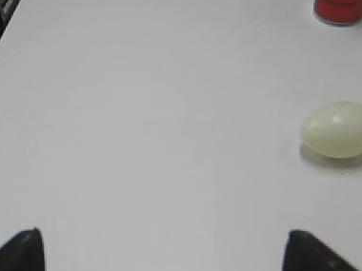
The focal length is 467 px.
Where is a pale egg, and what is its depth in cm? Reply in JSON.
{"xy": [339, 130], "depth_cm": 34.9}
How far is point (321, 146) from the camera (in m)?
0.360
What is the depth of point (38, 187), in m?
0.391
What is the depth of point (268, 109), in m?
0.421
